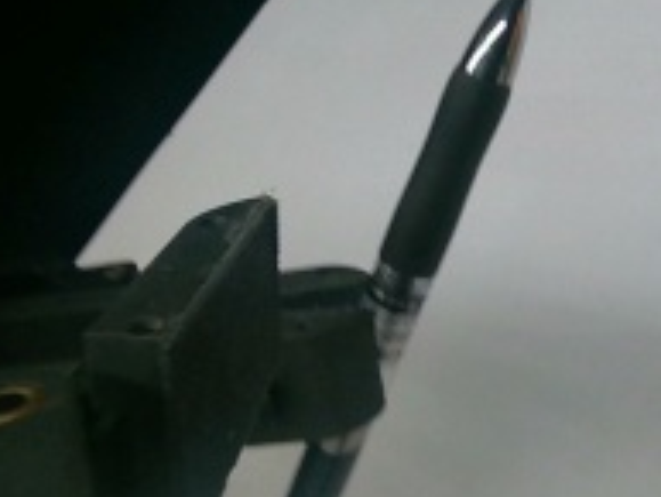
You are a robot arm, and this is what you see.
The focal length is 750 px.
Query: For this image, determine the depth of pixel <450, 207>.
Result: 12.8 centimetres
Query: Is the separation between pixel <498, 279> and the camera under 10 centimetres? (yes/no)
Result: No
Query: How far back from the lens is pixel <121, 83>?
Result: 113.1 centimetres
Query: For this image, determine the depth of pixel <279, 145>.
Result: 42.3 centimetres
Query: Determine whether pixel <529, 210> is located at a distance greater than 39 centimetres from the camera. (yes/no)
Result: No
